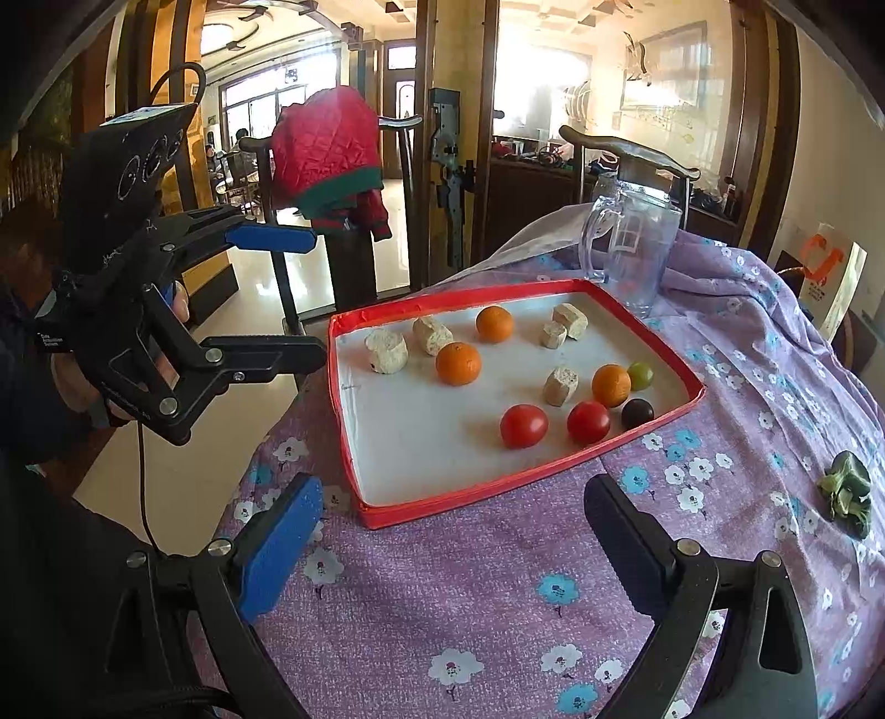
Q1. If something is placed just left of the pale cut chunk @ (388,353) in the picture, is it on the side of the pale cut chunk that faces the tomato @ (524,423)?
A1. No

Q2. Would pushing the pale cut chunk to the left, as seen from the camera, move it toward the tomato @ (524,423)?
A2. No

